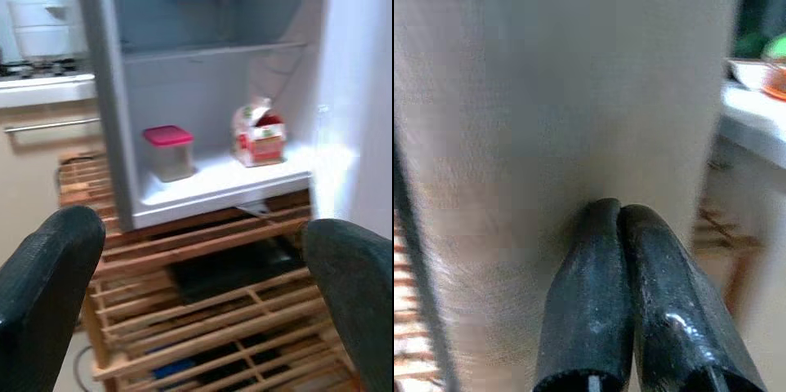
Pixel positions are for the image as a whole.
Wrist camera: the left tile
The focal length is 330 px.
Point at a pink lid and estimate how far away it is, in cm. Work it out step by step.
Pixel: (168, 135)
Endpoints: (145, 138), (191, 134)
Size in the image = sqrt((191 - 145)^2 + (138 - 134)^2) = 46 px
Physical size ≈ 7.1 cm
Depth = focal length * physical size / size in the image = 330 * 7.1 / 46 = 50.9 cm
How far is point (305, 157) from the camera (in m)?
0.551
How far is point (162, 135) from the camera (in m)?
0.506
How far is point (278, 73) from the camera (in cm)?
61.0
